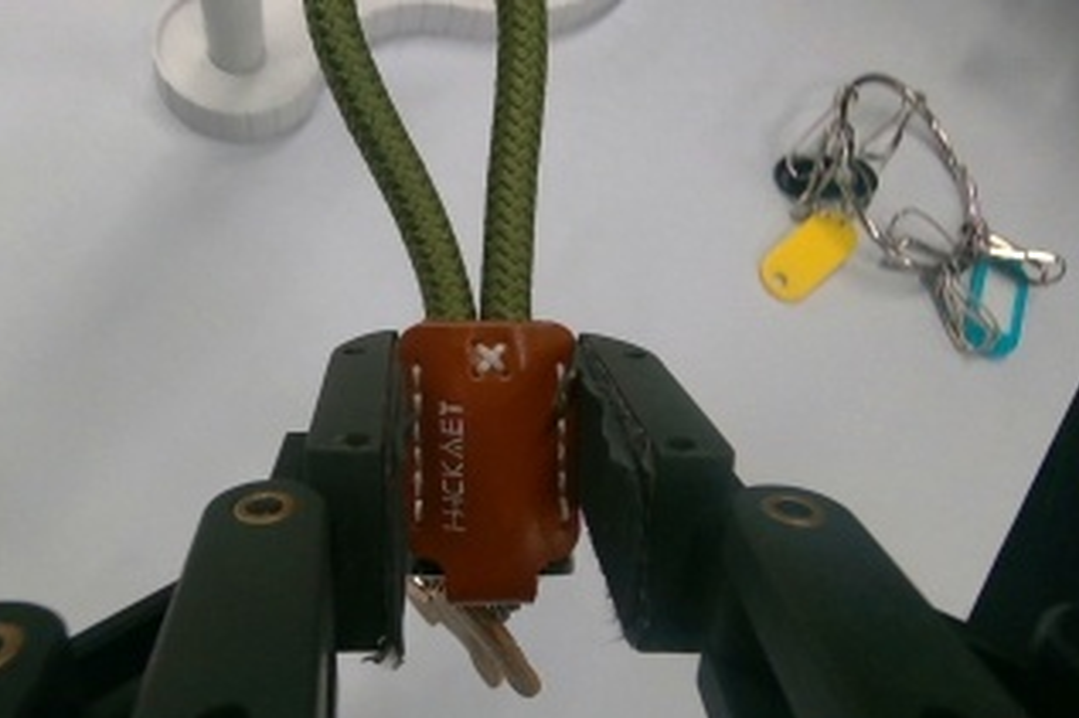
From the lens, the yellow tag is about 294 mm away.
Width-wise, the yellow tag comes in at 22 mm.
